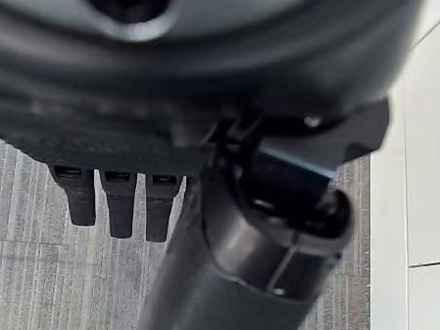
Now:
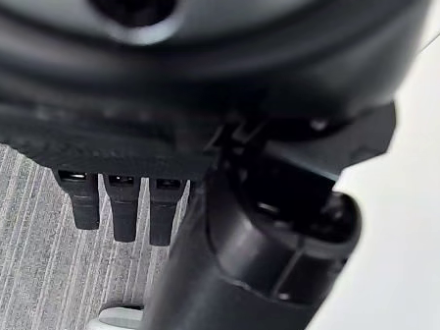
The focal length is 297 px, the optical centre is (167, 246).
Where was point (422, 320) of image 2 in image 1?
out of view
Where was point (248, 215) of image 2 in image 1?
on the gripper
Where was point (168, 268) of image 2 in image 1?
on the gripper
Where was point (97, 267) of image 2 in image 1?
hidden
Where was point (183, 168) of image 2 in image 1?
on the gripper
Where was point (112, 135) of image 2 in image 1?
on the gripper
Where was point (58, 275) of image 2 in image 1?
hidden
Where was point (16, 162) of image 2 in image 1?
hidden
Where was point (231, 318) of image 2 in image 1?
on the gripper
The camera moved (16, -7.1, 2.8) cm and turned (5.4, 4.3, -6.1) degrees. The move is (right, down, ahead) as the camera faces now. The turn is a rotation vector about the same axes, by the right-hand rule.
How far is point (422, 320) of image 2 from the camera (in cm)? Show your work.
Match in image 1: out of view, so can't triangulate
Depth ≈ 30.8 cm
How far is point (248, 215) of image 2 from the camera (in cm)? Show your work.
Match in image 1: it moves with the camera, so can't triangulate
Depth ≈ 4.6 cm
